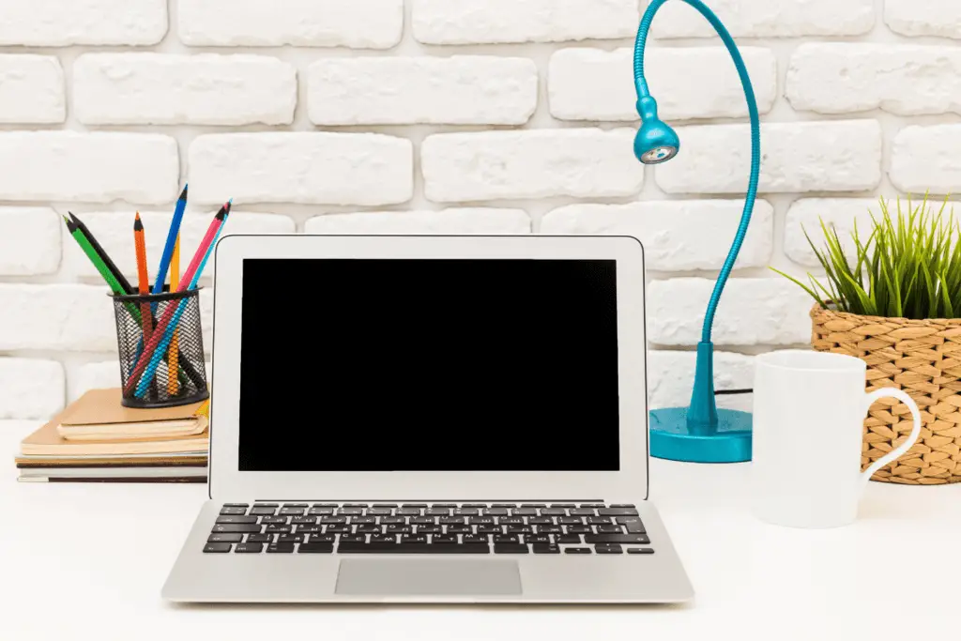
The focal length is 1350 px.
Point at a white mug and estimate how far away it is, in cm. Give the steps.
Position in the image: (813, 438)
Opposite edges: (803, 526), (821, 352)
Span in the image = √((821 - 803)² + (526 - 352)²) = 175 px
Physical span ≈ 11.8 cm
Distance from the camera = focal length · physical span / span in the image = 1350 · 11.8 / 175 = 91.0 cm
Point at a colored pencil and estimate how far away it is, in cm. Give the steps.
Position in the image: (171, 314)
Opposite edges: (129, 391), (227, 203)
Span in the image = √((227 - 129)² + (391 - 203)²) = 212 px
Physical span ≈ 16.2 cm
Distance from the camera = focal length · physical span / span in the image = 1350 · 16.2 / 212 = 103.2 cm
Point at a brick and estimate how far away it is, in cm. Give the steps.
Position in the image: (423, 90)
Opposite edges: (310, 90), (536, 88)
Span in the image = √((536 - 310)² + (90 - 88)²) = 226 px
Physical span ≈ 18.7 cm
Distance from the camera = focal length · physical span / span in the image = 1350 · 18.7 / 226 = 111.7 cm
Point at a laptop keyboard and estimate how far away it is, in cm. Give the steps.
Position in the image: (427, 529)
Opposite edges: (215, 529), (646, 533)
Span in the image = √((646 - 215)² + (533 - 529)²) = 431 px
Physical span ≈ 27.9 cm
Distance from the camera = focal length · physical span / span in the image = 1350 · 27.9 / 431 = 87.4 cm
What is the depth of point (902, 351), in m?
0.968
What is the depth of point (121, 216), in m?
1.130
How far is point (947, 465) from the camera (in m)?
0.984
